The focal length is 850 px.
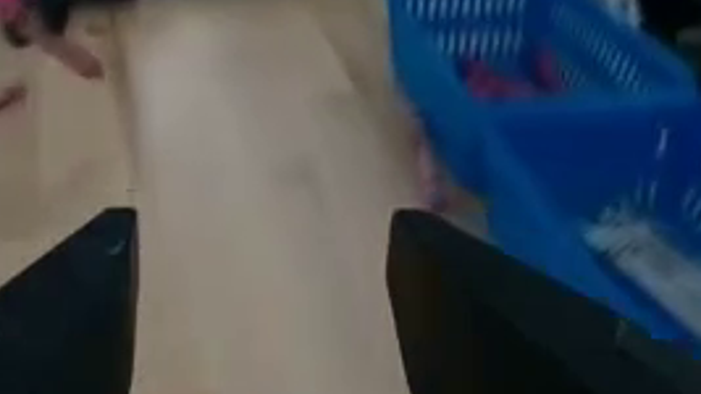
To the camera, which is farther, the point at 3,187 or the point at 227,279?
the point at 3,187

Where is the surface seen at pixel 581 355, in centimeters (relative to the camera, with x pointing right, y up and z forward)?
(1.8, -1.2, 7.4)

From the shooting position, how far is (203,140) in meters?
0.45

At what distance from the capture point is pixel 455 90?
400 millimetres

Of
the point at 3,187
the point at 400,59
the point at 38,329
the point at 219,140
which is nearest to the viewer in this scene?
the point at 38,329

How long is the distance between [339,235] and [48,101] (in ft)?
0.64

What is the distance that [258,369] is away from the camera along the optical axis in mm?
329

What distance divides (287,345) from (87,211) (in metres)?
0.12

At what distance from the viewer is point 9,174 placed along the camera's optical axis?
409 mm

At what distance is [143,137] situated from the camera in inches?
17.55

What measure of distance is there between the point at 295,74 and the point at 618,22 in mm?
178

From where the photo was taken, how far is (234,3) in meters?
0.59

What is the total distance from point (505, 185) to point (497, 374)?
0.28 m

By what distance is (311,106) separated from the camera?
48.6 centimetres

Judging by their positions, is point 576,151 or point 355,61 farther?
point 355,61

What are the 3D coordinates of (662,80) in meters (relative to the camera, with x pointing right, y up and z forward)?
(0.147, 0.057, 0.436)

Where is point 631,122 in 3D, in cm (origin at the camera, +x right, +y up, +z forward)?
(12.2, 3.5, 40.4)

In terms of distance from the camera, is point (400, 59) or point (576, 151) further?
point (400, 59)

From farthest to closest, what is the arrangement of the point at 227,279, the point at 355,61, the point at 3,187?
the point at 355,61, the point at 3,187, the point at 227,279

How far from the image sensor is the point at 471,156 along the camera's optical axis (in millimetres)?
405

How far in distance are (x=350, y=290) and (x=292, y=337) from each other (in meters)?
0.04

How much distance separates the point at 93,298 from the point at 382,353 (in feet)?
0.90

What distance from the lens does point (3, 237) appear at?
0.37 metres
